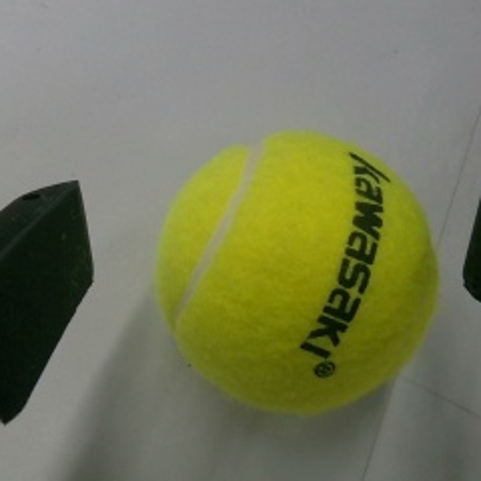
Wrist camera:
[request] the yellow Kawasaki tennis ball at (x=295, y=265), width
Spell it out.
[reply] fifty-nine millimetres
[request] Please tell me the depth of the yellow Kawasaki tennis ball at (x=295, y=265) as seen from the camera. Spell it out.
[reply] seventy-eight millimetres
